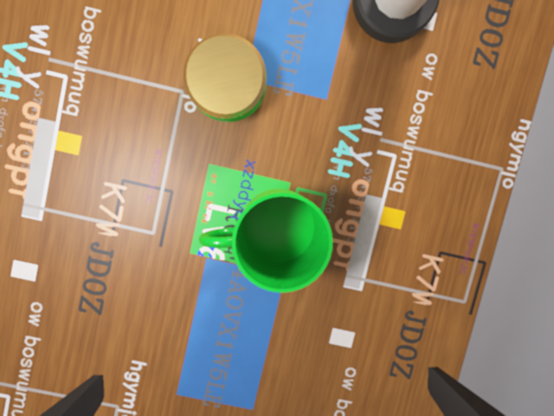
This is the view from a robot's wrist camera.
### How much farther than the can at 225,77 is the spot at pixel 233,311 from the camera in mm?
58 mm

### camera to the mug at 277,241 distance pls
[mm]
413 mm

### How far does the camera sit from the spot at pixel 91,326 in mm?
419 mm

